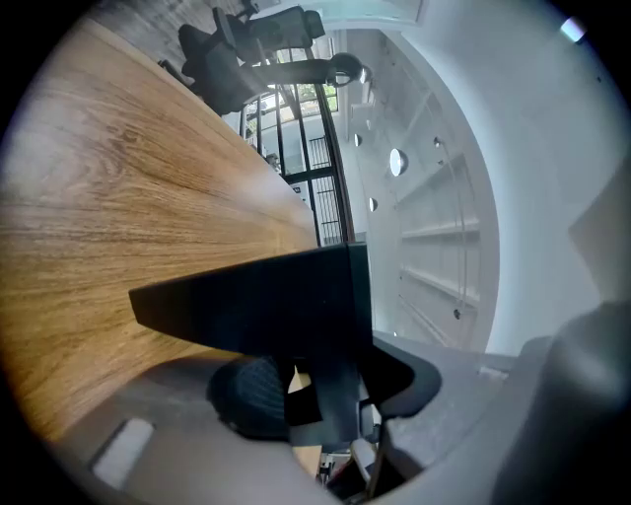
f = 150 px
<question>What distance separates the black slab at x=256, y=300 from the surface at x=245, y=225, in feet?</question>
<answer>about 0.7 feet</answer>
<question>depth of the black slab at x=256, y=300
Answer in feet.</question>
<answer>about 0.2 feet</answer>
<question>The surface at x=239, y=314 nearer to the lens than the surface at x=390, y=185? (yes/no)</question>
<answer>yes</answer>
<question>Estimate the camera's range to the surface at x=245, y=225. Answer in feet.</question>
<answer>about 0.8 feet</answer>
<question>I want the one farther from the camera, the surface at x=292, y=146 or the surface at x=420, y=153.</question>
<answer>the surface at x=292, y=146</answer>
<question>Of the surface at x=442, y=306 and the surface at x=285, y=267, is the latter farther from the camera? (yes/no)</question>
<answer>no</answer>
